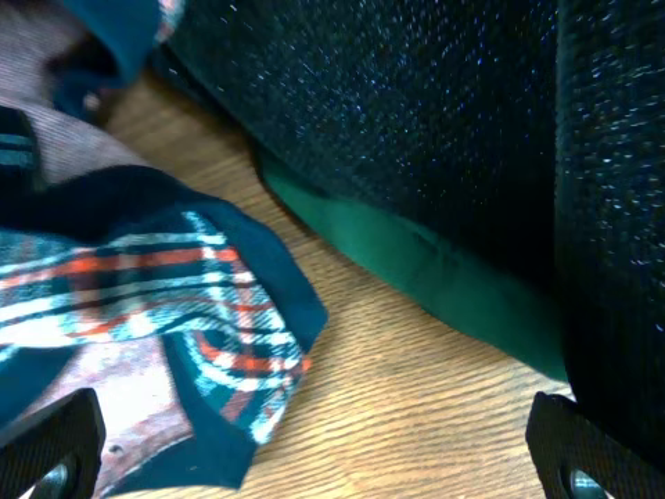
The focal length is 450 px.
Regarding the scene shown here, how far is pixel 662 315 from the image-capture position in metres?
0.082

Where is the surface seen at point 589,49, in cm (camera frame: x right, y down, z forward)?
(4.4, -3.5, 7.8)

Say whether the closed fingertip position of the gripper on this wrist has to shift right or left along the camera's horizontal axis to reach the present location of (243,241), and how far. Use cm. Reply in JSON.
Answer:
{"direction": "left", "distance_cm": 2.8}

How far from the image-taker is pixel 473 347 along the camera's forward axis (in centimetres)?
17.3

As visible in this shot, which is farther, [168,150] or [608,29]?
[168,150]

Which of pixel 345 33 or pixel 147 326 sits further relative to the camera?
pixel 147 326

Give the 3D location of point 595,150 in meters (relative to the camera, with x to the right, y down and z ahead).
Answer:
(0.048, -0.018, 0.082)

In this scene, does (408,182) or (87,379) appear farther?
(87,379)

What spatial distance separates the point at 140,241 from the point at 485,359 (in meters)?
0.131

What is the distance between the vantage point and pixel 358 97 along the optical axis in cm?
12.6

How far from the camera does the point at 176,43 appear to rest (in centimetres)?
13.6

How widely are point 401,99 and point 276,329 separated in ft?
0.283

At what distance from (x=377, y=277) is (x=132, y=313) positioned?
8.6 cm

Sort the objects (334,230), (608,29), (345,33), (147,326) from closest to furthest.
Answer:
(608,29) < (345,33) < (147,326) < (334,230)

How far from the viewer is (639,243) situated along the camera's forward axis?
81 millimetres

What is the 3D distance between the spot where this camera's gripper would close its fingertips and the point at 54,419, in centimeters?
5.0

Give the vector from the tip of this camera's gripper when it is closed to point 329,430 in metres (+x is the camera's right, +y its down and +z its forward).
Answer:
(0.000, 0.039, 0.087)

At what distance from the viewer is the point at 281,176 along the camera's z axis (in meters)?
0.160

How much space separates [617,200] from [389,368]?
11.3 cm

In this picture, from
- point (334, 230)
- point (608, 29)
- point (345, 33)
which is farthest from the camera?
point (334, 230)

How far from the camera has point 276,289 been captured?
0.156 meters

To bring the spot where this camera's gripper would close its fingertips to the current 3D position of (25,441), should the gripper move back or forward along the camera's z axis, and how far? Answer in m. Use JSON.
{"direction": "back", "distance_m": 0.027}

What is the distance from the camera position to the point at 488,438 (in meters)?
0.178

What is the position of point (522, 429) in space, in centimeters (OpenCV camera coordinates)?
(7.5, 7.0, 17.6)

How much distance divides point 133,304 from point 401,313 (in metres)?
0.095

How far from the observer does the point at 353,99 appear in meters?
0.126

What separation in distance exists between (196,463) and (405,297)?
10.7 centimetres
